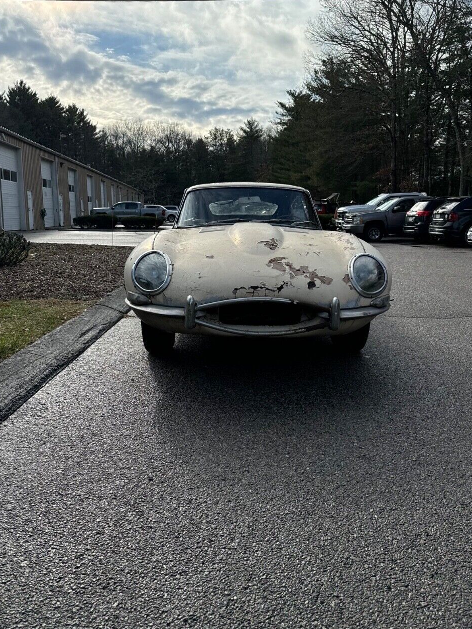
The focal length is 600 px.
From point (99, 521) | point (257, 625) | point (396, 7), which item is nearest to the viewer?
point (257, 625)

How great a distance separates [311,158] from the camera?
157 ft

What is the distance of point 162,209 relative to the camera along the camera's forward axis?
45.3 metres

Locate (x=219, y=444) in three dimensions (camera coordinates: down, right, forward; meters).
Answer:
(0.67, -0.09, 3.12)

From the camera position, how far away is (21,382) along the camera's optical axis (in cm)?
413

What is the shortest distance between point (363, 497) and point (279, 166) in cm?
6319

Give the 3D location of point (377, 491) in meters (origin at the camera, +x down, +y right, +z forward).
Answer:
(0.77, 0.62, 2.62)

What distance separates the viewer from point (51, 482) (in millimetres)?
2740

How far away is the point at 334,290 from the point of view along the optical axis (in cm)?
400

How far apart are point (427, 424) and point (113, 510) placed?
1850 millimetres

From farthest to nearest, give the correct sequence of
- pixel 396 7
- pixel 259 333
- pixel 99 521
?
pixel 396 7 > pixel 259 333 > pixel 99 521

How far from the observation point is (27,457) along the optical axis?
302cm

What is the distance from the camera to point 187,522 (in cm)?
237

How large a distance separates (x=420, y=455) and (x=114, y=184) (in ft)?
219

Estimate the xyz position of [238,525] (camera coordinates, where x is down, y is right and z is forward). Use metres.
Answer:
(0.82, 0.01, 2.36)

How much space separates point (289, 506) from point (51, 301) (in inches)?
222

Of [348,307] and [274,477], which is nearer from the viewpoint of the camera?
[274,477]

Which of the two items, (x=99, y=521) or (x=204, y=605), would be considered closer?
(x=204, y=605)

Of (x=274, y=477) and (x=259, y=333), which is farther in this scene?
(x=259, y=333)

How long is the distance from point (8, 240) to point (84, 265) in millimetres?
1417

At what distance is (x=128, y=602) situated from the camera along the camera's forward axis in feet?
6.25

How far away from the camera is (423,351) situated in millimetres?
5075

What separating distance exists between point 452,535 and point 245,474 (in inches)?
37.1
